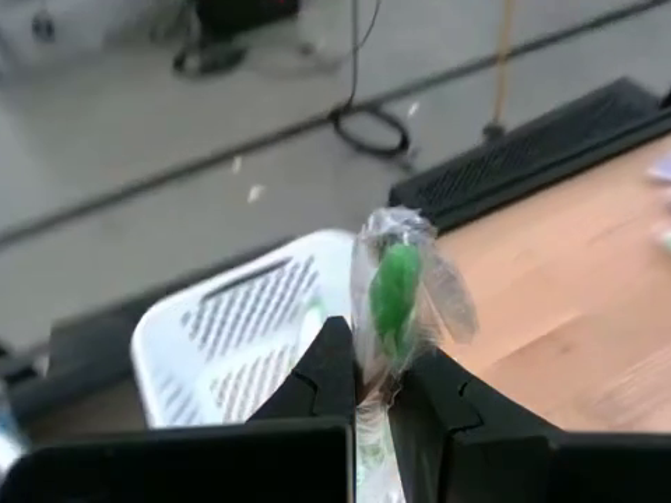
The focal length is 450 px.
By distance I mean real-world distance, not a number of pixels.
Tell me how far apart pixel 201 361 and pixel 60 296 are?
130.9 centimetres

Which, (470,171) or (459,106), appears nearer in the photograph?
(470,171)

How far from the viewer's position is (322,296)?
33.1 centimetres

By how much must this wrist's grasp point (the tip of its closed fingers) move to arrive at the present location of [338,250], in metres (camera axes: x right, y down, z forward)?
(-0.006, -0.021, 0.187)

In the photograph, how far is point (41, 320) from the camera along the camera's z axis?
1332 millimetres

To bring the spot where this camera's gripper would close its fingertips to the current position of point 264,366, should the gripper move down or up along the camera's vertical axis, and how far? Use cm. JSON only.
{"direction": "down", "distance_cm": 6.5}

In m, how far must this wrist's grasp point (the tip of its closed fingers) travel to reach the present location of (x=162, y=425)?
0.170

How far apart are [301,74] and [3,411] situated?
1.924 meters

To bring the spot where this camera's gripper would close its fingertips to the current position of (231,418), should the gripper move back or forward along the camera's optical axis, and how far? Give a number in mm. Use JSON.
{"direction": "forward", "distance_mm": 201}

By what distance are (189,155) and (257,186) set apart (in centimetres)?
33.8

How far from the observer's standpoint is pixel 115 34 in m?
2.292

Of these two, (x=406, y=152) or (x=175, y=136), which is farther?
(x=175, y=136)

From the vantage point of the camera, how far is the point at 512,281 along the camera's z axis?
0.366m

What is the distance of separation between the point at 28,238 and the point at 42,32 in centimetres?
146.8

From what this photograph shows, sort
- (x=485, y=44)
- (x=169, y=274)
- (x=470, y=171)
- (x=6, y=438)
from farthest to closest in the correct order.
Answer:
(x=485, y=44)
(x=169, y=274)
(x=470, y=171)
(x=6, y=438)

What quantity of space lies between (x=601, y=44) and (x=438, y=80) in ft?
2.581

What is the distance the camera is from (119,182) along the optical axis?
1.669 m

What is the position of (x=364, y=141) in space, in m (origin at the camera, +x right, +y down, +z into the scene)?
(0.104, -0.403, 1.672)

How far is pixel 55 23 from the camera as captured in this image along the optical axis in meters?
2.406

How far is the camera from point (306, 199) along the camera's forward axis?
1.557m

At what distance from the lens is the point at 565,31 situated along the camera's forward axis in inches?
81.88

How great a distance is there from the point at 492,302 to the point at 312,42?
2056mm

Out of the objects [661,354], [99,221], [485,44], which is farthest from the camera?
[485,44]

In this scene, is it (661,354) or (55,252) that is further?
(55,252)

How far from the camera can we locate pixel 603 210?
403 millimetres

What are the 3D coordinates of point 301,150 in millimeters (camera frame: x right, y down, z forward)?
(-130, -380, 1705)

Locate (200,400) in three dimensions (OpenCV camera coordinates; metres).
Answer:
(-0.095, 0.105, 0.314)
